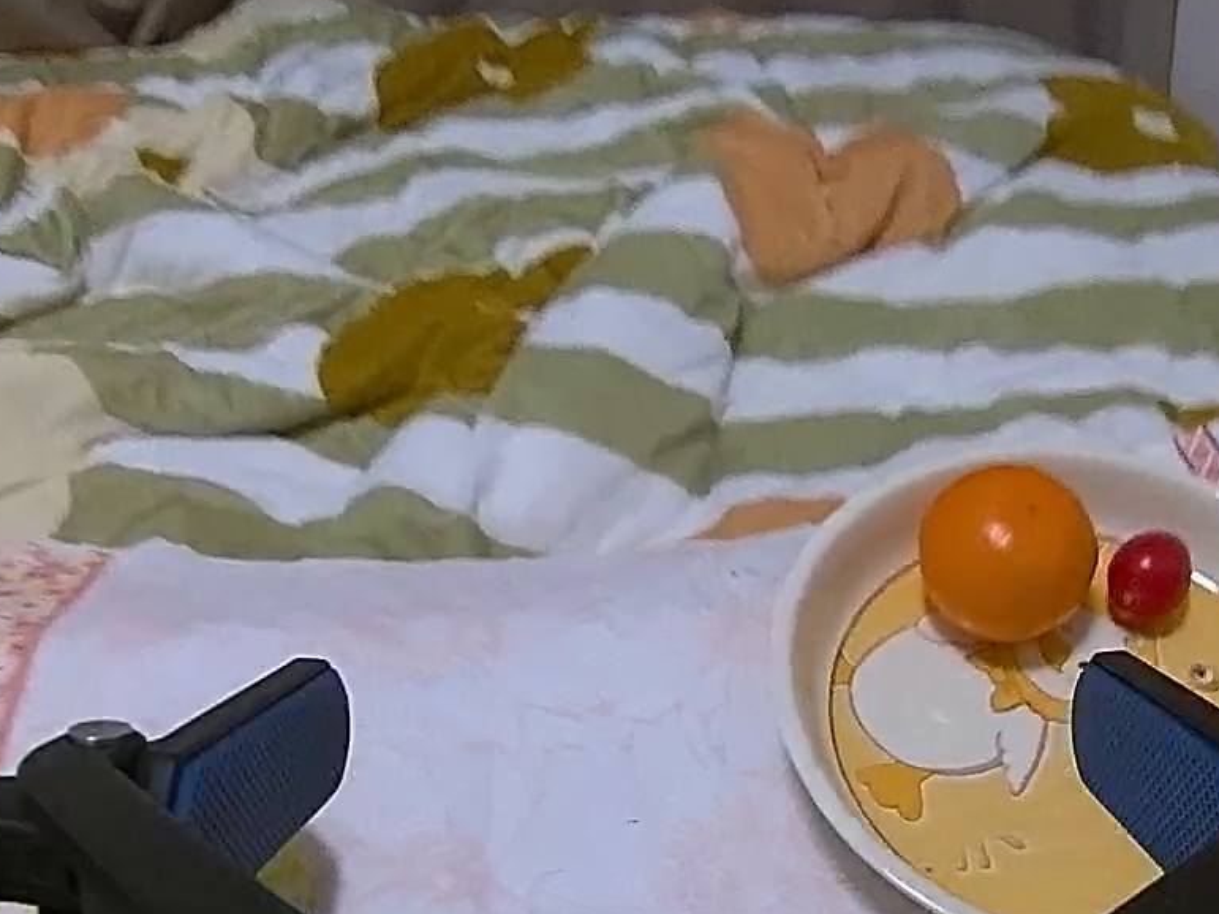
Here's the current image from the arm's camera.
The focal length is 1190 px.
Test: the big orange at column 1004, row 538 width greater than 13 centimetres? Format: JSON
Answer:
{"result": false}
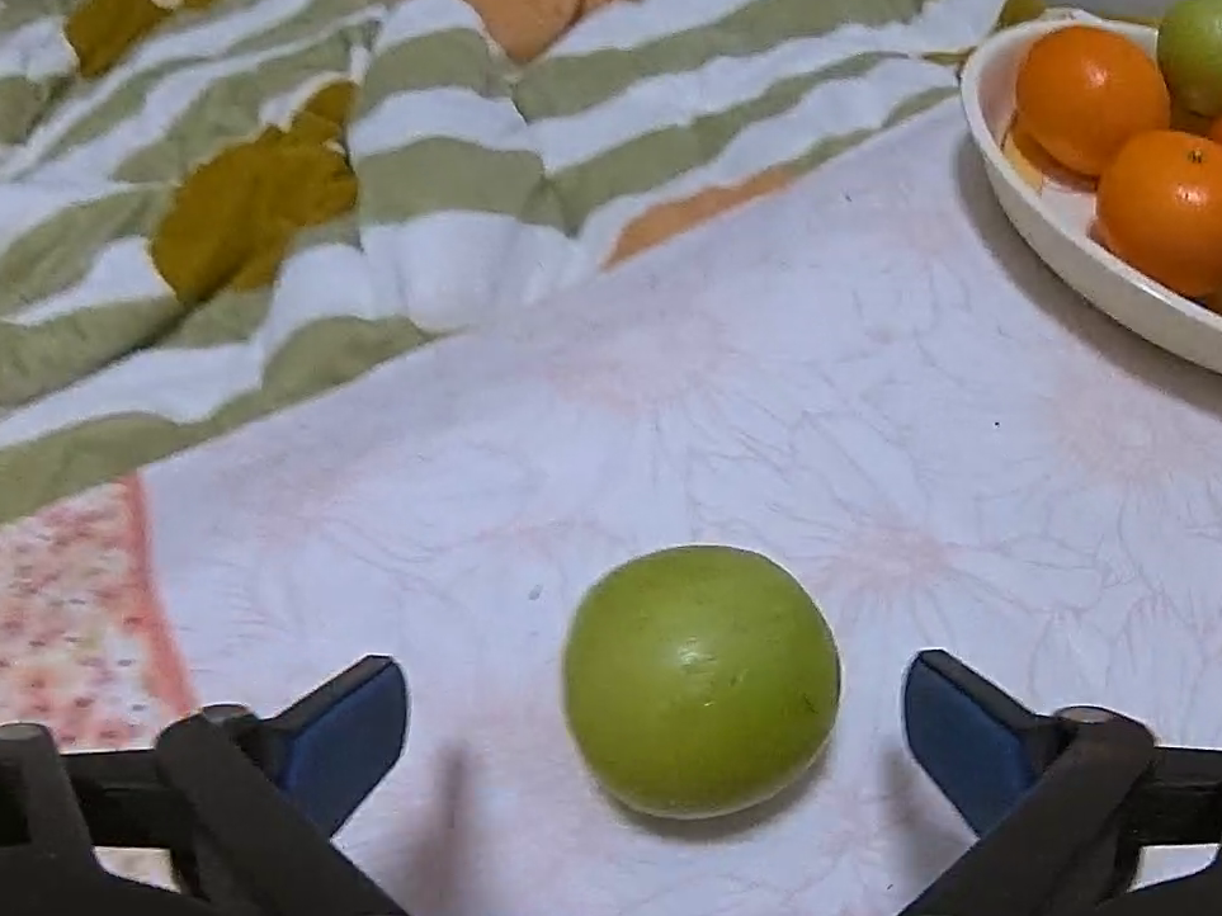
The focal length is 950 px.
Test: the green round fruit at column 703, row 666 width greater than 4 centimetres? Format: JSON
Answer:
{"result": true}
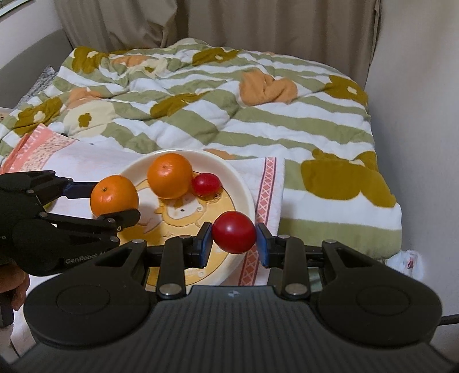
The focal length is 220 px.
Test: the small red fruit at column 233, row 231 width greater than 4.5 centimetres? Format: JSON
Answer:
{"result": false}
